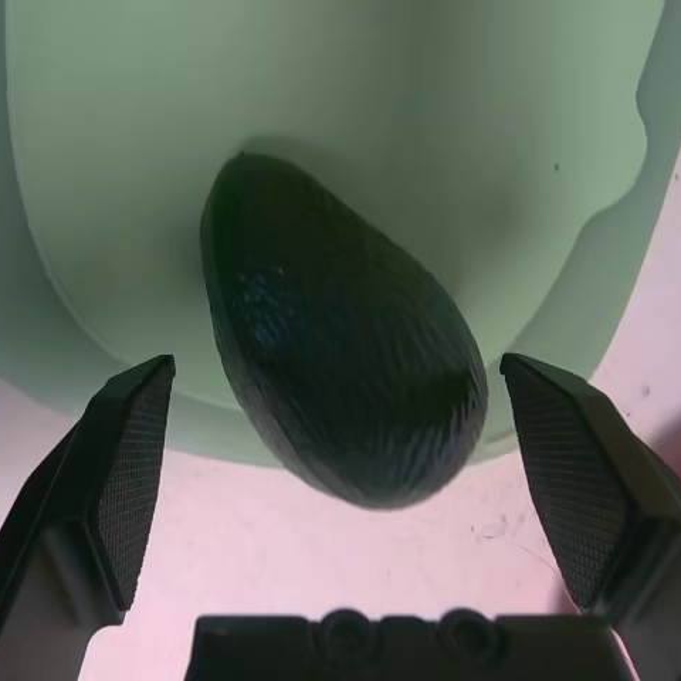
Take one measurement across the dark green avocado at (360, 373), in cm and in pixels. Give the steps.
Real span: about 8.4 cm
Edges: (203, 216), (457, 470)
Span in the image = sqrt((457 - 203)^2 + (470 - 216)^2) = 359 px
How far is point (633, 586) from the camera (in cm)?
8.0
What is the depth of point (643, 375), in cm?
18.3
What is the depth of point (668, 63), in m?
0.158
